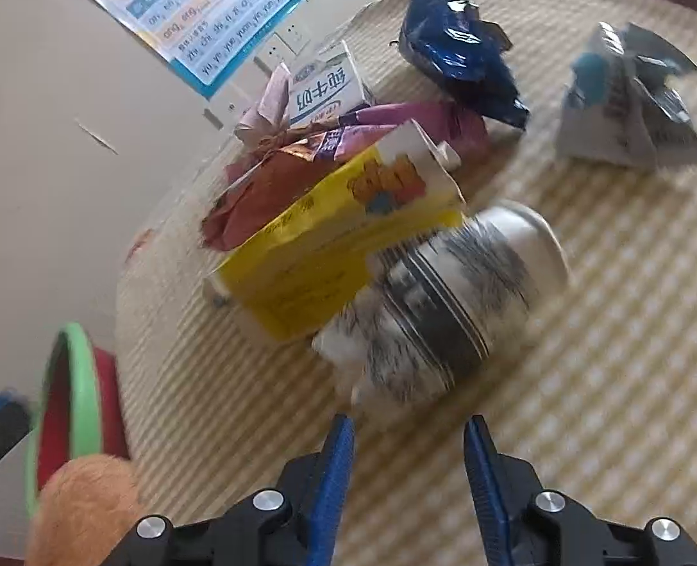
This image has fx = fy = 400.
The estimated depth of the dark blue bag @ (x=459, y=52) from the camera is 178 millimeters.
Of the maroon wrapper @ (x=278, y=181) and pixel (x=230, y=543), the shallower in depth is pixel (x=230, y=543).
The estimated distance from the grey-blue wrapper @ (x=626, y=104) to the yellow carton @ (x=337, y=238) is 140 millimeters.
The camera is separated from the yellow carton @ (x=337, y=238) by 149 millimeters.
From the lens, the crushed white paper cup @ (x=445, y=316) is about 112 millimeters away.
